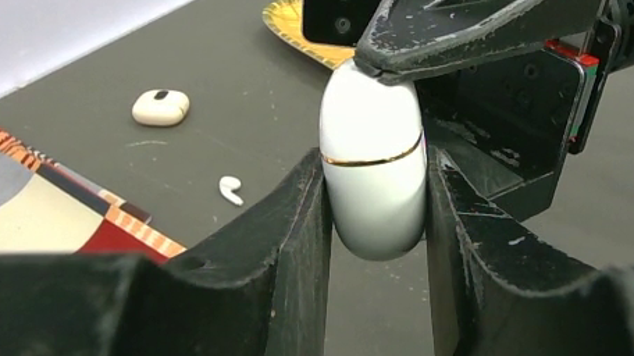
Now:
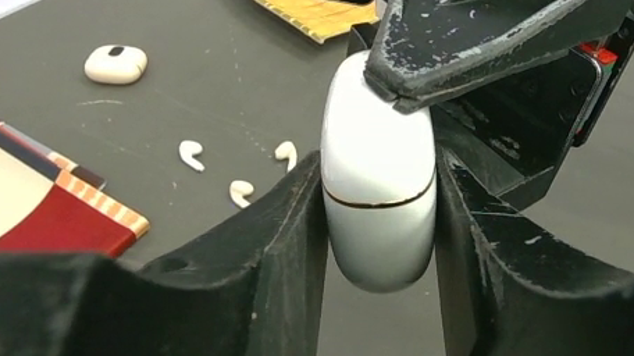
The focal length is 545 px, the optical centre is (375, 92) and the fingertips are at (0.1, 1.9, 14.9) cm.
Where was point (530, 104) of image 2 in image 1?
[526, 115]
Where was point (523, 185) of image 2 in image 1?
[522, 188]
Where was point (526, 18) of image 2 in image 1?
[497, 11]
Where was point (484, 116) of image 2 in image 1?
[485, 132]
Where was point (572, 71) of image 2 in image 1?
[558, 76]
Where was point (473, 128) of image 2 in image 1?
[474, 142]
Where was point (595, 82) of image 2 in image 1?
[580, 83]
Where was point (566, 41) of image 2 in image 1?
[538, 33]
